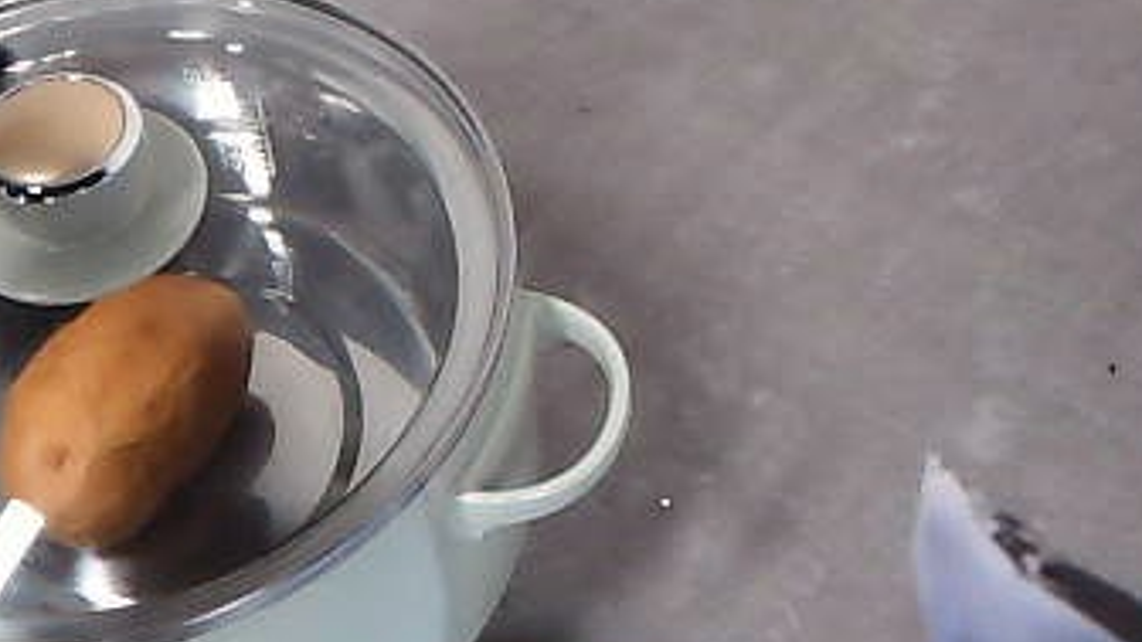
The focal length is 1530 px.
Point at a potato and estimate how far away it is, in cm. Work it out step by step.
Pixel: (127, 399)
Opposite edges: (31, 500), (229, 290)
Span in the image = √((229 − 31)² + (500 − 290)²) = 289 px
Physical span ≈ 8.7 cm
Distance from the camera = focal length × physical span ÷ span in the image = 1530 × 8.7 ÷ 289 = 46.1 cm
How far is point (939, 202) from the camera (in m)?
0.599
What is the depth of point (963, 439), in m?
0.534
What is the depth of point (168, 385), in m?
0.458
